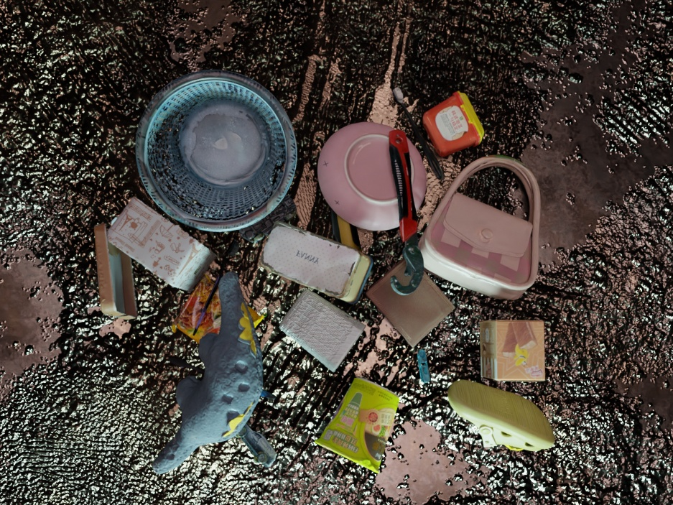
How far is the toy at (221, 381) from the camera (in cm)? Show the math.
Edge pixels: (235, 273), (248, 447)
True span across the line of sight ≈ 27.2 cm
Span in the image = √((248 − 235)² + (447 − 273)²) = 174 px
Focal length ≈ 660 px
Distance from the camera = focal length × true span ÷ span in the image = 660 × 27.2 ÷ 174 = 103.2 cm
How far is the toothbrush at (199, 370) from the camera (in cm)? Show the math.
Edge pixels: (167, 358), (276, 399)
True span across the line of sight ≈ 19.2 cm
Span in the image = √((276 − 167)² + (399 − 358)²) = 116 px
Distance from the camera = focal length × true span ÷ span in the image = 660 × 19.2 ÷ 116 = 109.2 cm
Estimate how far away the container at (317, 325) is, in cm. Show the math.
Edge pixels: (290, 308), (350, 349)
True span across the line of sight ≈ 11.7 cm
Span in the image = √((350 − 290)² + (349 − 308)²) = 73 px
Distance from the camera = focal length × true span ÷ span in the image = 660 × 11.7 ÷ 73 = 105.8 cm
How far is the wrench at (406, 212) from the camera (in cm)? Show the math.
Edge pixels: (403, 132), (407, 295)
True span across the line of sight ≈ 26.3 cm
Span in the image = √((407 − 403)² + (295 − 132)²) = 163 px
Distance from the camera = focal length × true span ÷ span in the image = 660 × 26.3 ÷ 163 = 106.5 cm
